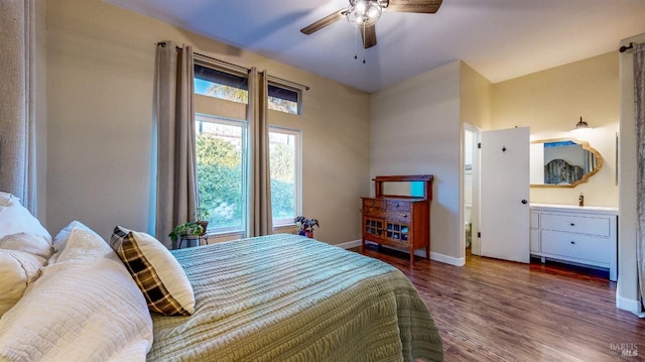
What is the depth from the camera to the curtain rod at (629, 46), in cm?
222.5
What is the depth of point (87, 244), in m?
0.988
